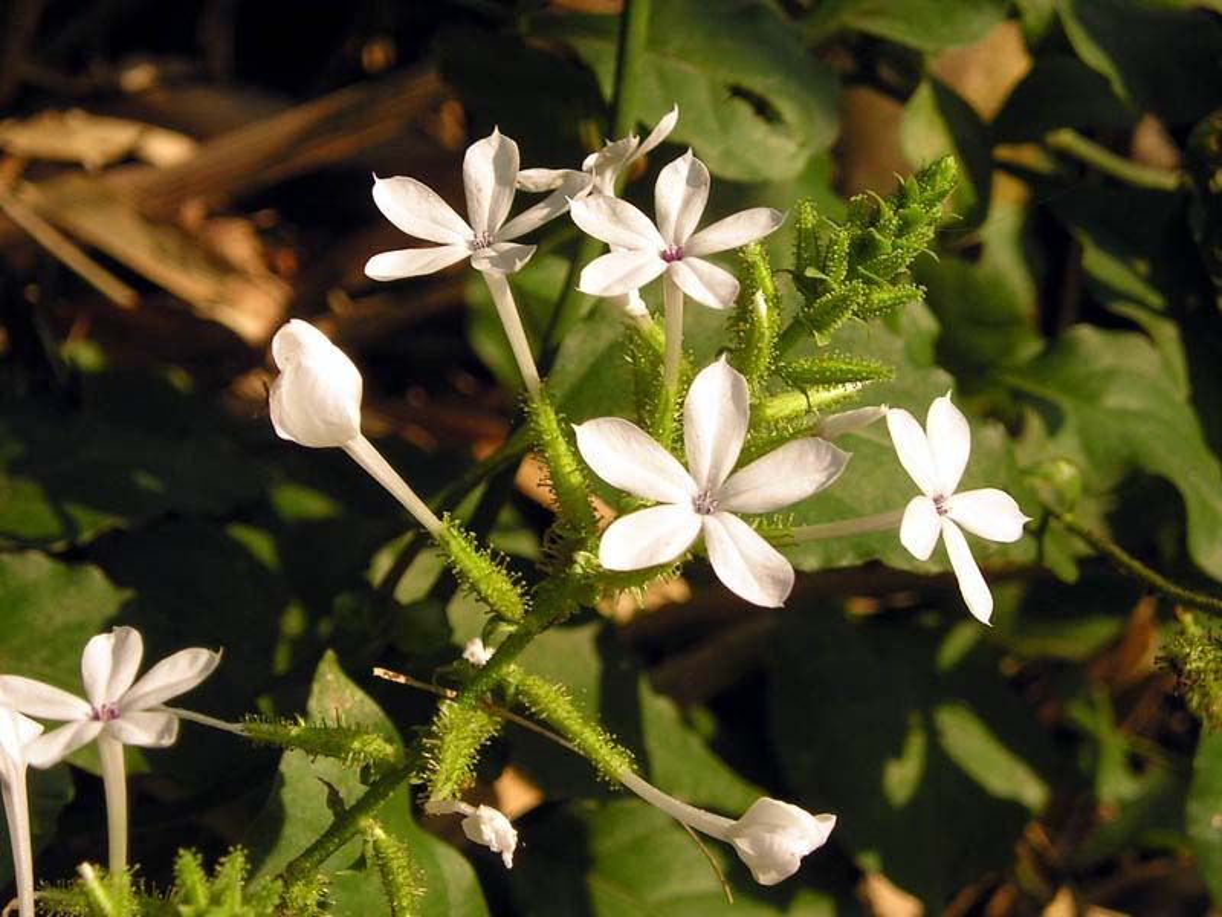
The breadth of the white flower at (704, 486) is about 0.017 meters.
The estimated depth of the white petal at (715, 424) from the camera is 0.147 meters.
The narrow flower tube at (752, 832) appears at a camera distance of 0.150 meters.
